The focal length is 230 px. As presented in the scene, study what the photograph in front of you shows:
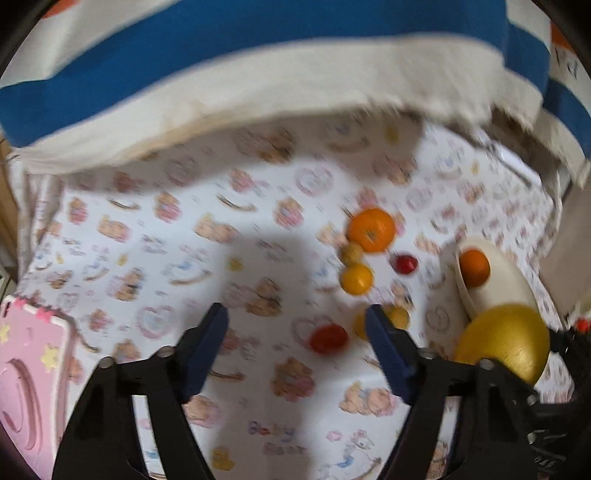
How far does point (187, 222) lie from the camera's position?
22.2 cm

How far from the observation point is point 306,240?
9.46 inches

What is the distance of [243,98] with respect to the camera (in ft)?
0.354

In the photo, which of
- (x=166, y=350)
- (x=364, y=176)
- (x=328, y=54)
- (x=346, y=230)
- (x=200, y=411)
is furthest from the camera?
(x=346, y=230)

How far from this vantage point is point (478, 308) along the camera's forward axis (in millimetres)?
196

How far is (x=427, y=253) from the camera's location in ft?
0.846

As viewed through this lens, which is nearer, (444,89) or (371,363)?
(444,89)

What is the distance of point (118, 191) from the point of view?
0.611 feet

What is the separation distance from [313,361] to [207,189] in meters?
0.186

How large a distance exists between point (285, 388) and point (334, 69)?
0.678 ft

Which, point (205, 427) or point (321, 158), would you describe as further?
point (321, 158)

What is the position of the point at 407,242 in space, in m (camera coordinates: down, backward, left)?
(-0.006, -0.264, -0.144)

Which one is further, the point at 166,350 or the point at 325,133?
the point at 325,133

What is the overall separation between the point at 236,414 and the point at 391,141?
0.855 ft

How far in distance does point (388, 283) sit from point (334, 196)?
10.6 cm

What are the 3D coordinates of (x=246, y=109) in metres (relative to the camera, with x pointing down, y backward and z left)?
(-0.080, -0.113, 0.028)

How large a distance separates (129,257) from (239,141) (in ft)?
0.541

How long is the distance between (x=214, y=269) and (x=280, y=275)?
6.2cm

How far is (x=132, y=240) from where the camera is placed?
209 millimetres

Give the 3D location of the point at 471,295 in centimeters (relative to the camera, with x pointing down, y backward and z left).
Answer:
(5.9, -20.8, -21.4)

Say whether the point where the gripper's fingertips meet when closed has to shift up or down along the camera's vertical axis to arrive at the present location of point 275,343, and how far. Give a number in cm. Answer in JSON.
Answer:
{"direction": "down", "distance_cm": 3.9}

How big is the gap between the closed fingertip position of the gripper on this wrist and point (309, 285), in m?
0.074

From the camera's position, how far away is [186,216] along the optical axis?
220mm

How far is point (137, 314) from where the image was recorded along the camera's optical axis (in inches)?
6.05

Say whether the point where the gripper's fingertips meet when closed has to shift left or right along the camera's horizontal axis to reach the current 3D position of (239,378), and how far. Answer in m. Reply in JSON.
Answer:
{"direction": "left", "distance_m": 0.038}

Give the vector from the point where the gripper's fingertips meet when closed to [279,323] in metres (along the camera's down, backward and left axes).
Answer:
(0.026, -0.043, 0.011)

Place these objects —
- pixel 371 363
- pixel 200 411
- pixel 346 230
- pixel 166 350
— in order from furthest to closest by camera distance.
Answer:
pixel 346 230 > pixel 371 363 > pixel 200 411 > pixel 166 350
